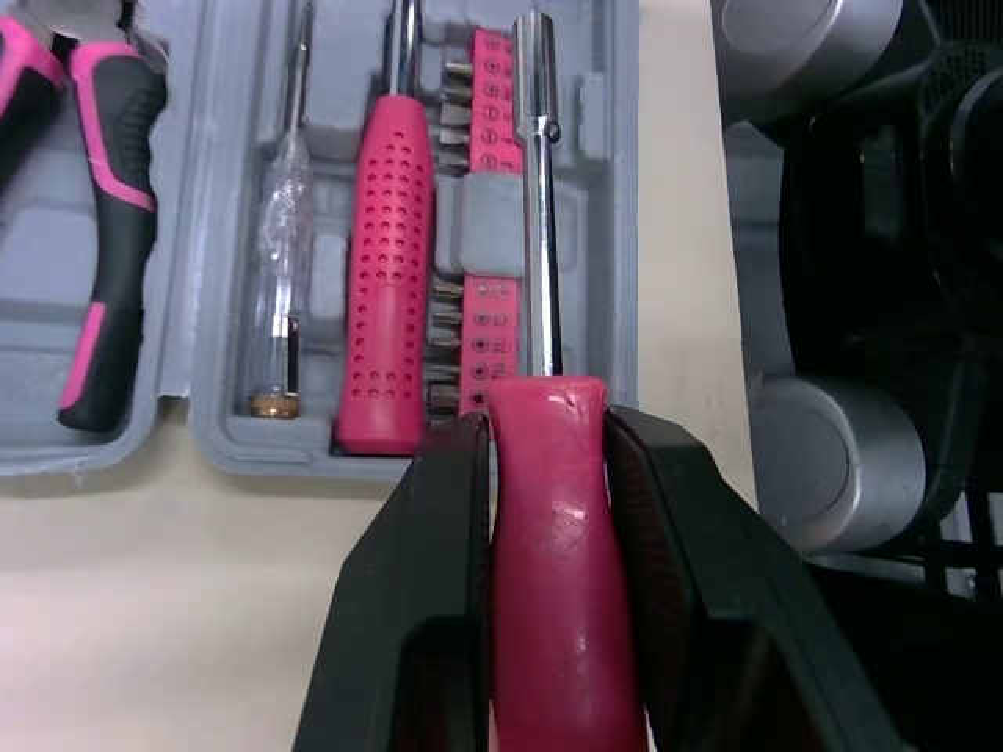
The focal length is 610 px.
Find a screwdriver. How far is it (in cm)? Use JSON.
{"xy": [381, 415], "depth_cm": 16.2}
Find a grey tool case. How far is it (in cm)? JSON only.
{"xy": [228, 46], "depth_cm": 16.8}
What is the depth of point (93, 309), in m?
0.153
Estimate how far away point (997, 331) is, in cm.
26.0
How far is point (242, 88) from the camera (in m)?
0.166
